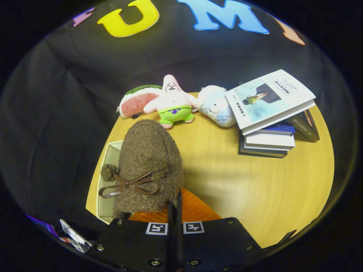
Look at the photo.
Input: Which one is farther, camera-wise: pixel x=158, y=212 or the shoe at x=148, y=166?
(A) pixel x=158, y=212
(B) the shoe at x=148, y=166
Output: B
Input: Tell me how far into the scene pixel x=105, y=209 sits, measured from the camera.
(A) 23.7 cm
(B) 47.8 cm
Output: A
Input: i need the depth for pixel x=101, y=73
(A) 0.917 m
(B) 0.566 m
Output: B
